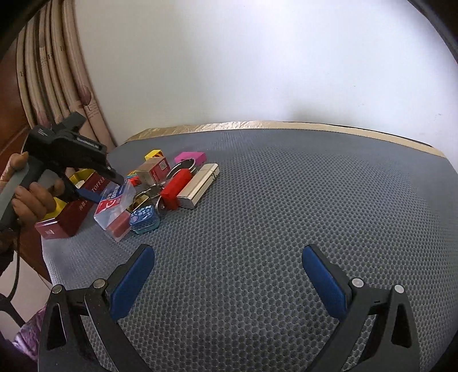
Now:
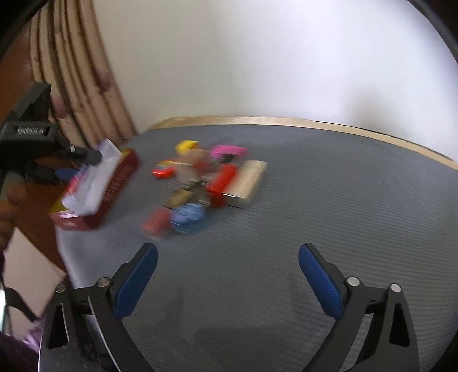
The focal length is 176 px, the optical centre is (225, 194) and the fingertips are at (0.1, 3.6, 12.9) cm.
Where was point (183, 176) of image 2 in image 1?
[146, 182]
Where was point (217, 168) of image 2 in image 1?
[174, 173]
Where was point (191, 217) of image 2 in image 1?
[146, 218]
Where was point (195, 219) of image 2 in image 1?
[150, 221]
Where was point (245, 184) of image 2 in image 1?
[196, 186]
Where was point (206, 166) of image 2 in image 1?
[165, 172]
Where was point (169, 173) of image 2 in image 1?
[135, 181]
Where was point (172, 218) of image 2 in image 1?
[132, 221]
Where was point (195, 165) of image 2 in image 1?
[156, 171]
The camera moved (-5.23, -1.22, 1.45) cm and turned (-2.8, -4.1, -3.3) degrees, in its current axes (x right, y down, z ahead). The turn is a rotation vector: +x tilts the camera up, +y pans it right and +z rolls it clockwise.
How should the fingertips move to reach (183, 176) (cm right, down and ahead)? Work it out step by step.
Match in image 1: (146, 182)
Lens distortion: too large to triangulate
Depth by eye ≈ 29.9 cm
Right of the camera ≈ -7.3 cm
Down from the camera ≈ -3.2 cm
Offset = (right, down, depth) - fingertips = (-7.3, -3.2, 29.9) - (0.1, 3.6, 12.9) = (-7.4, -6.8, 17.0) cm
Between the fingers? no
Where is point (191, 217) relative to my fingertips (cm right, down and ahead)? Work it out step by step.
Match in image 1: (146, 218)
Lens distortion: too large to triangulate
Depth by eye ≈ 22.2 cm
Right of the camera = (x - centre x) * depth / focal length = (191 - 225) * 22.2 / 176 = -4.3 cm
Down from the camera = (y - centre y) * depth / focal length = (217 - 194) * 22.2 / 176 = 2.9 cm
Offset = (right, down, depth) - fingertips = (-4.3, 2.9, 22.2) - (0.1, 3.6, 12.9) = (-4.4, -0.7, 9.3) cm
Between the fingers? no
